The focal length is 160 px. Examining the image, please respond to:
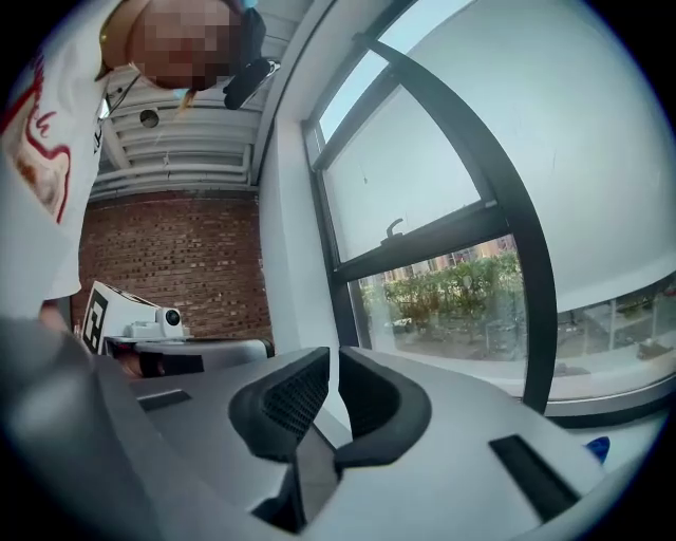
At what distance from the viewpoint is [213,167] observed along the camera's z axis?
54.32 inches

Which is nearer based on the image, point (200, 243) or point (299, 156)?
point (299, 156)

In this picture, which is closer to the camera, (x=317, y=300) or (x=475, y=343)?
(x=475, y=343)

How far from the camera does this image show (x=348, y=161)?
881 millimetres

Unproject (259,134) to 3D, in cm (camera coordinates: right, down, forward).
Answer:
(-85.5, -145.8, 133.5)

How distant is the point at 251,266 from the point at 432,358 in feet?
6.48

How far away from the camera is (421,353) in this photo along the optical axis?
2.098 feet

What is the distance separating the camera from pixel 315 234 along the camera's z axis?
104.7 centimetres

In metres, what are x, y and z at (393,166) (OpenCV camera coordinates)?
(0.251, -0.454, 0.621)

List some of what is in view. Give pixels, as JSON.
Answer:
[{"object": "thin slit", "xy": [333, 366]}]

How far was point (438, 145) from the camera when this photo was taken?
1.438ft

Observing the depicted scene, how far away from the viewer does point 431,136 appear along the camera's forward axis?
17.81 inches

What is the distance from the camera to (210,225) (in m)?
1.63

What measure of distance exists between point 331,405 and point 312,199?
1290mm

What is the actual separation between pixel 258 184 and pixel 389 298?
230.7cm

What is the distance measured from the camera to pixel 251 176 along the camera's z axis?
183.4cm

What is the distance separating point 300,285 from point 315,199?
0.63 metres

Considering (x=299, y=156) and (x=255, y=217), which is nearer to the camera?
(x=299, y=156)
